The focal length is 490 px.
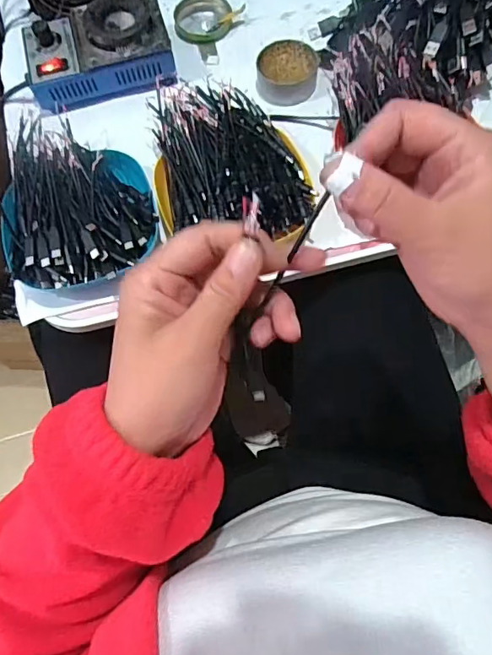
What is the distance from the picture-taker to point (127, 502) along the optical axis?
0.229m

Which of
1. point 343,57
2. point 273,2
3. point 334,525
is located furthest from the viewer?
point 273,2

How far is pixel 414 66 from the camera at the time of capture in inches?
18.04

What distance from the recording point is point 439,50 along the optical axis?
1.518ft

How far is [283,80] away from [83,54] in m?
0.207

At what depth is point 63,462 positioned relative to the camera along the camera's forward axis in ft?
0.767

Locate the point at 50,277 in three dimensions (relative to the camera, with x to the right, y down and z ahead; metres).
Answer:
(-0.167, -0.043, 0.420)

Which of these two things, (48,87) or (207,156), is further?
(48,87)

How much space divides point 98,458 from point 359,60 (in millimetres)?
423

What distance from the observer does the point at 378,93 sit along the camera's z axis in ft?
1.468

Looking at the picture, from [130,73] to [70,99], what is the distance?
0.067m

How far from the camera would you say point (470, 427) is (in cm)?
32.4

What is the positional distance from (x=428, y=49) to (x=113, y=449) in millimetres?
461

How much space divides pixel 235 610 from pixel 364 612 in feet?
0.201

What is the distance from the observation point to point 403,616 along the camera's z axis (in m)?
0.227

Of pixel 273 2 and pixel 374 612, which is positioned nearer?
pixel 374 612

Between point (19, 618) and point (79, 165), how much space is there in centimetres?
36.1

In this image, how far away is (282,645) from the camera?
22.3cm

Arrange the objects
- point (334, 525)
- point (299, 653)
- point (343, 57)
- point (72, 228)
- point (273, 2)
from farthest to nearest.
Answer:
1. point (273, 2)
2. point (343, 57)
3. point (72, 228)
4. point (334, 525)
5. point (299, 653)

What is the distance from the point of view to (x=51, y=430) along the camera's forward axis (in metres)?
0.248

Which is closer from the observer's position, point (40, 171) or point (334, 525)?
point (334, 525)

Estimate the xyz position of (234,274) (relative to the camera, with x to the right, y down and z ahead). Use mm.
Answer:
(-6, -26, 237)

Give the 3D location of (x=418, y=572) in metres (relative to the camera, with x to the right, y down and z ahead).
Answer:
(0.086, 0.122, 0.246)
